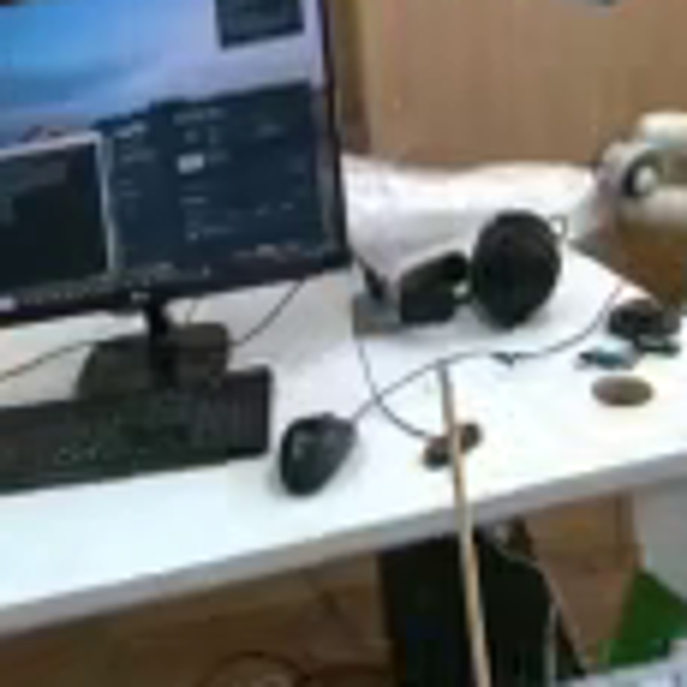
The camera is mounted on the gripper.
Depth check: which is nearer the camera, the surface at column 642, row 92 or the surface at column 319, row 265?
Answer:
the surface at column 319, row 265
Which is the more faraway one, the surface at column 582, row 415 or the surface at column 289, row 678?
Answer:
the surface at column 289, row 678
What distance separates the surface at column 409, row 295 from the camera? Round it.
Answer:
109 centimeters
